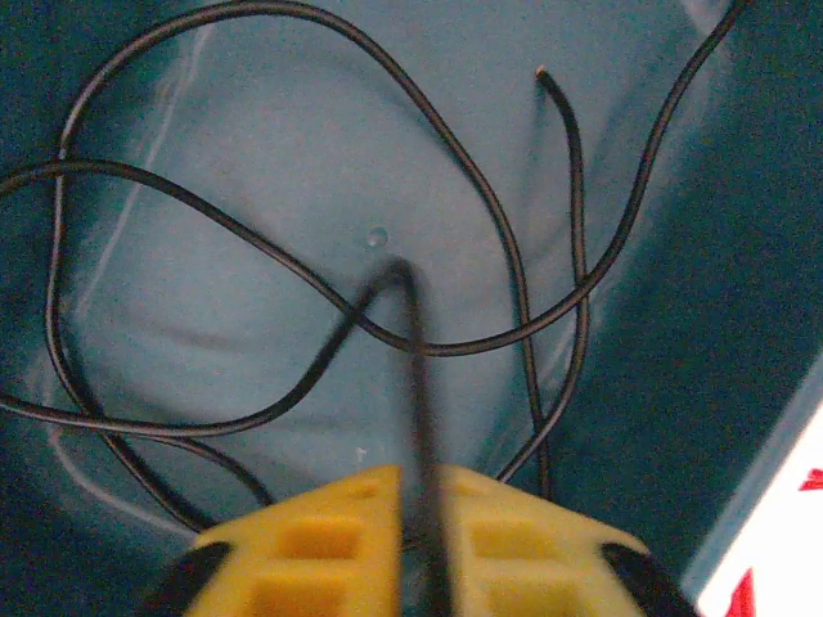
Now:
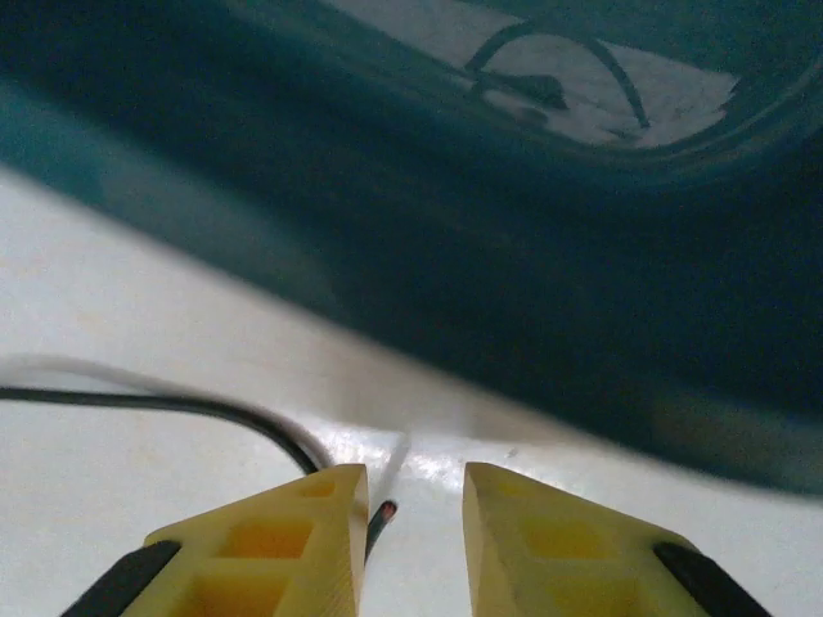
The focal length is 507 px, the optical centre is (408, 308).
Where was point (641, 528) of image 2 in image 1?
on the gripper
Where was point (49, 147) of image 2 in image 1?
out of view
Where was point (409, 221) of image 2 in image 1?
out of view
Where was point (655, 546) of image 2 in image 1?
on the gripper
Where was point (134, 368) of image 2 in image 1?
out of view
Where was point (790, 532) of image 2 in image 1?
out of view
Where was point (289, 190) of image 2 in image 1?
out of view
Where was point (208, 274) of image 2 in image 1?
out of view
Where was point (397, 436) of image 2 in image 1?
out of view
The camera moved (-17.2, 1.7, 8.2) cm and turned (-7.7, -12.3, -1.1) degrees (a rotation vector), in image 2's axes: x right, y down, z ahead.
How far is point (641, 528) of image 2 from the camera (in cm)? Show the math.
In image 1: it moves with the camera, so can't triangulate
Estimated depth ≈ 6.7 cm
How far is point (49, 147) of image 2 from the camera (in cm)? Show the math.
In image 1: out of view, so can't triangulate
Estimated depth ≈ 9.6 cm
